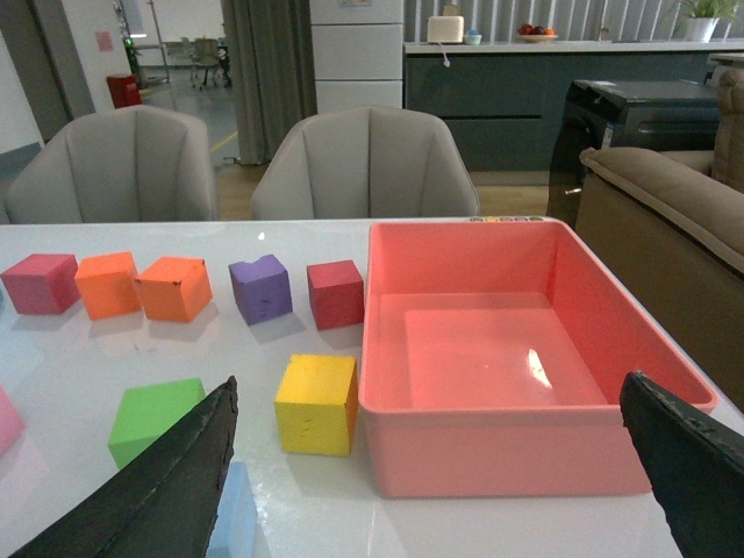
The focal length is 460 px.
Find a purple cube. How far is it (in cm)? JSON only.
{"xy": [262, 293], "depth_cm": 56.5}
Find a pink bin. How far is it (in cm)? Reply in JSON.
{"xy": [505, 340], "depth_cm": 53.8}
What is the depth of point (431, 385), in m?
0.476
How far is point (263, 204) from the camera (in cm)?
95.8
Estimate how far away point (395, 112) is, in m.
1.048
